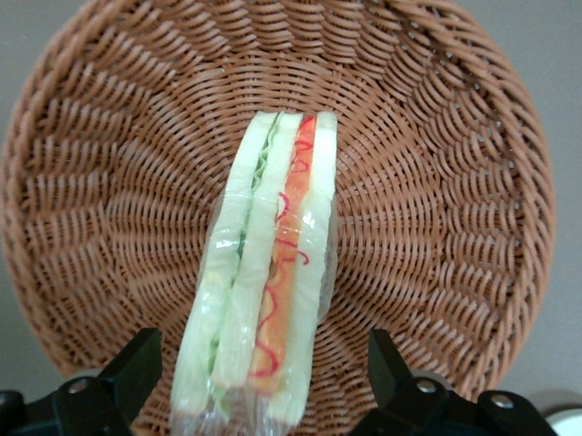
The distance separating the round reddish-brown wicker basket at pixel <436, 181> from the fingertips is one hundred thirty-six millimetres.
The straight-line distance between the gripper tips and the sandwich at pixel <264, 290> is thirty-nine millimetres.
